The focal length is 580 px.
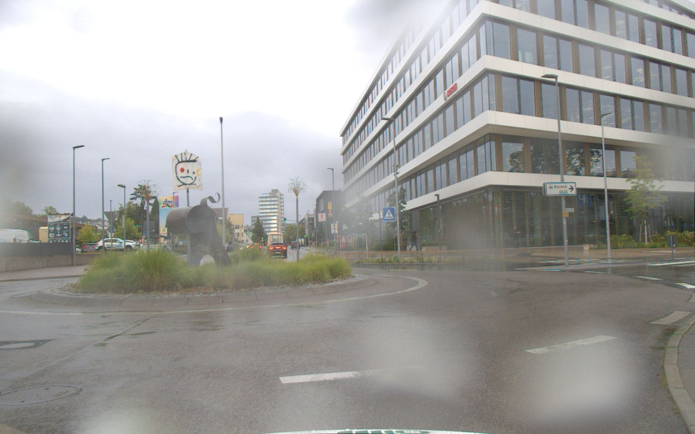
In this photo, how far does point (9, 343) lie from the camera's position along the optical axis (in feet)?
27.8

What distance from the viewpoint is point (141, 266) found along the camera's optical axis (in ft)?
47.9

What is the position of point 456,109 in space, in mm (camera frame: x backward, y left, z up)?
(-54564, -9616, 9245)

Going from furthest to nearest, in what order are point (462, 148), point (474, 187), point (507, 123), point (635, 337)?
point (462, 148), point (474, 187), point (507, 123), point (635, 337)

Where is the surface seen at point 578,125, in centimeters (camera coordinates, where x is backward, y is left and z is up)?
(-5171, -1995, 746)

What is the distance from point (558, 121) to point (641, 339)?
151ft

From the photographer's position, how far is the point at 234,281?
47.1 feet

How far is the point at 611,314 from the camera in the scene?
9694 mm

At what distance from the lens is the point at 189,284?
15.5 meters

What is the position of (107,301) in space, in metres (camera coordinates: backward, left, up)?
(-13.36, 5.61, -1.92)

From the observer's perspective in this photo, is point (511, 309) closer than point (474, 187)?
Yes

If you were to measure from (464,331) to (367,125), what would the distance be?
87.4 feet

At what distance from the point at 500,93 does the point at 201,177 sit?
34191 millimetres

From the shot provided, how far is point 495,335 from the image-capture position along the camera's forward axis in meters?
7.79

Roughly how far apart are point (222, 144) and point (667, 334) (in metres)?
29.5

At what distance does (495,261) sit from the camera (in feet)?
102

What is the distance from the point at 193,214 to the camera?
61.0 feet

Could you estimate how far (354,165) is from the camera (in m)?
34.2

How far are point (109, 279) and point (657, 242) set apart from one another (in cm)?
3548

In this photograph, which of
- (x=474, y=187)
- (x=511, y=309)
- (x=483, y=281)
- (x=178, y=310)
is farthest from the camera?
(x=474, y=187)

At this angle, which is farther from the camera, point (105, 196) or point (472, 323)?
point (105, 196)

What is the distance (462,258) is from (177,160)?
18700 millimetres

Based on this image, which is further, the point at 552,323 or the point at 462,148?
the point at 462,148
